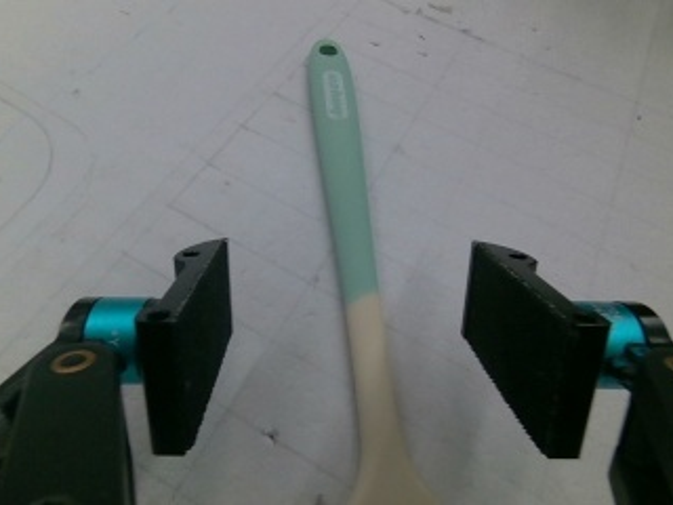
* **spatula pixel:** x=362, y=306
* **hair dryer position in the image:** Not in view
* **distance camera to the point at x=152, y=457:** 9.7 cm
